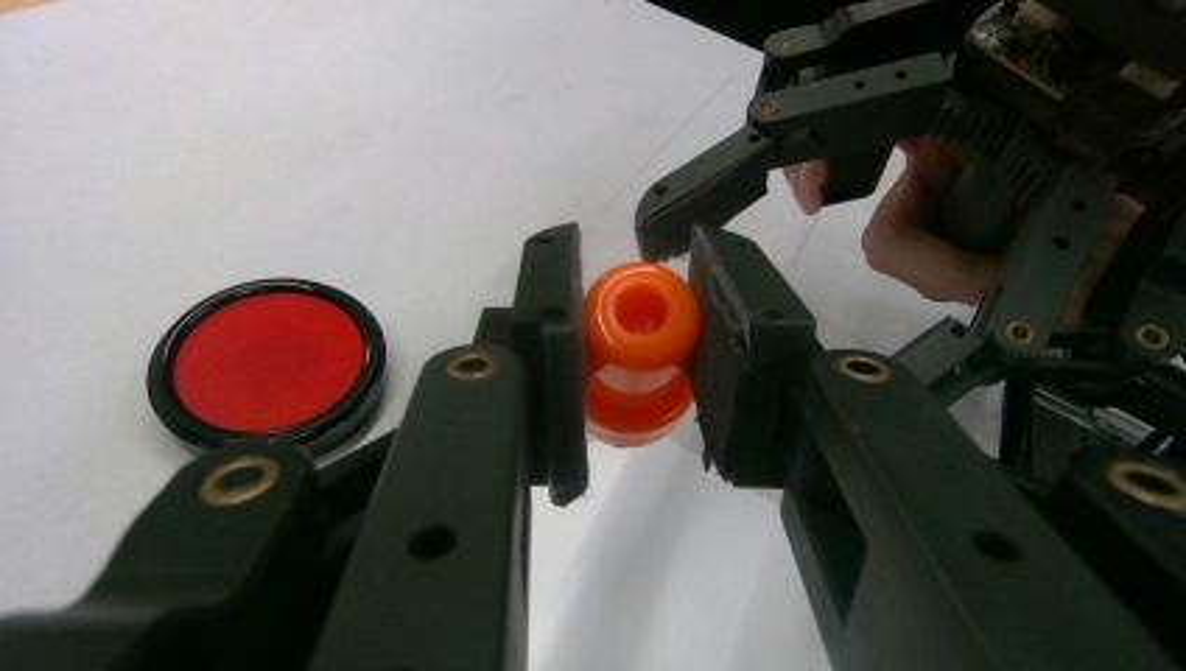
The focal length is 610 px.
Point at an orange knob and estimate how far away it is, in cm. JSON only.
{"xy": [639, 300], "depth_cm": 10.1}
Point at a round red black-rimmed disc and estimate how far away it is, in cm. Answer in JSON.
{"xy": [269, 359], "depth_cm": 19.1}
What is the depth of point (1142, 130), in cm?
12.4
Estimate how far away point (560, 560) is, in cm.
18.0
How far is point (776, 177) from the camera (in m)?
0.347
